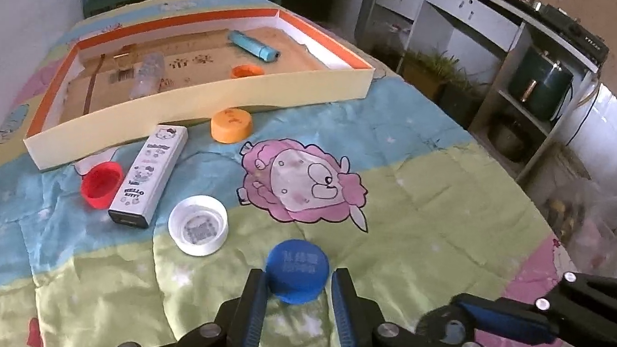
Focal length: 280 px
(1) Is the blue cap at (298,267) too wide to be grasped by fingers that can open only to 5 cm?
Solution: nope
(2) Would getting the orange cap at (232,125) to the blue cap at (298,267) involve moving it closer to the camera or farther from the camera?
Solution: closer
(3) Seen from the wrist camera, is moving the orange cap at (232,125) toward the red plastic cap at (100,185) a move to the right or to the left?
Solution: left
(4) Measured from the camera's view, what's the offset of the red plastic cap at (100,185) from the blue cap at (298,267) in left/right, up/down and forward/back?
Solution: 12 cm to the left, then 4 cm up, then 2 cm forward
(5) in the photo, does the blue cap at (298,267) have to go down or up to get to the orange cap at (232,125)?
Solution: up
